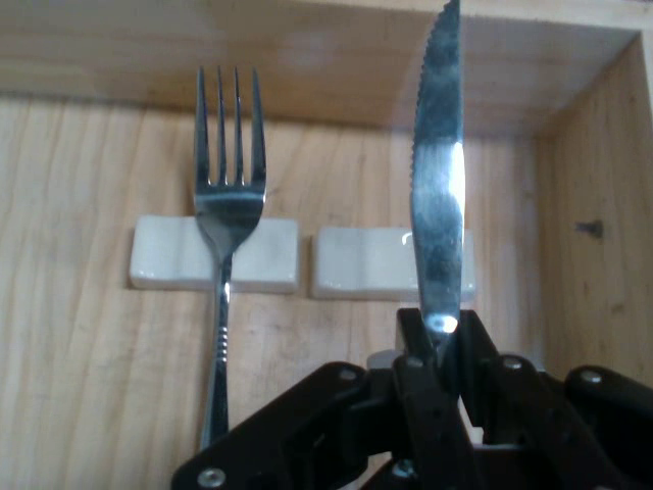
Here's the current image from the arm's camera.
[INFO] camera depth of the knife at pixel 440,193: 0.172 metres
[INFO] depth reading for point 316,108: 0.313 metres
[INFO] the fork at pixel 228,193 distance from lens: 0.278 metres
[INFO] point 526,352 depth: 0.285 metres
